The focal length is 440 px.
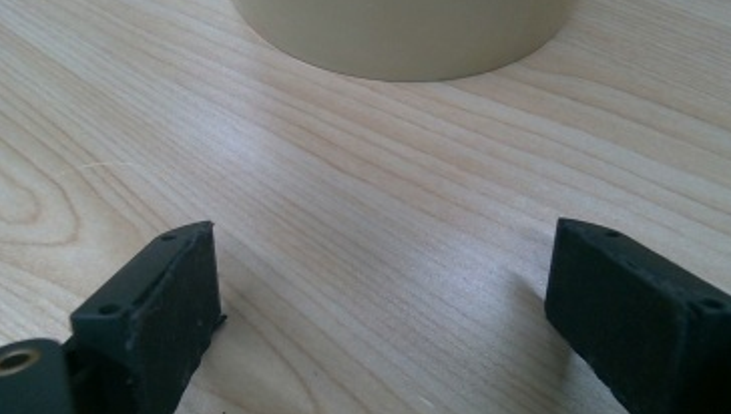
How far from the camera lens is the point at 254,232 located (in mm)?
113

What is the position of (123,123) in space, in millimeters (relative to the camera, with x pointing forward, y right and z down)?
(129, -74, -25)

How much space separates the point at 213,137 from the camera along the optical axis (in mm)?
128

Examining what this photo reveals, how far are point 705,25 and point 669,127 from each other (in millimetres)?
54

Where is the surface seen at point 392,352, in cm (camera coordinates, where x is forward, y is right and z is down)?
(10.0, 0.6, 3.3)

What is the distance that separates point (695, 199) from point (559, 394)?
2.75 inches

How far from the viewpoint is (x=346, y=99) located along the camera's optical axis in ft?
0.449

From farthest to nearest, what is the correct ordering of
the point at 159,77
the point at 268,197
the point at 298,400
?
the point at 159,77, the point at 268,197, the point at 298,400

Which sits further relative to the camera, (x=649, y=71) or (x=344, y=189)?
(x=649, y=71)

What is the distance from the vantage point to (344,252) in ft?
0.366

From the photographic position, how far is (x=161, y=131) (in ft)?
0.421

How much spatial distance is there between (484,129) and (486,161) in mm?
12

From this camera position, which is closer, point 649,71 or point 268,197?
point 268,197

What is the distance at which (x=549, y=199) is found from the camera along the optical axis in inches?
4.79

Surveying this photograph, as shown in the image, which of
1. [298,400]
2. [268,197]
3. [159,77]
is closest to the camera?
[298,400]

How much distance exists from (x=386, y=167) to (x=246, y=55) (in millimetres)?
64

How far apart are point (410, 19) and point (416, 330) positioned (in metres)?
0.083

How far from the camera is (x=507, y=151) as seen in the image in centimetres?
12.9

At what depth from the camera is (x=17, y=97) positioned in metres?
0.133

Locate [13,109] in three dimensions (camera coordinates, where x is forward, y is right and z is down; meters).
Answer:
(0.130, -0.110, -0.030)

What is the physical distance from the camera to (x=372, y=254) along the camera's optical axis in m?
0.111

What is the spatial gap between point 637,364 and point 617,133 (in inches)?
3.46

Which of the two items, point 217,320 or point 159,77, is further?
point 159,77
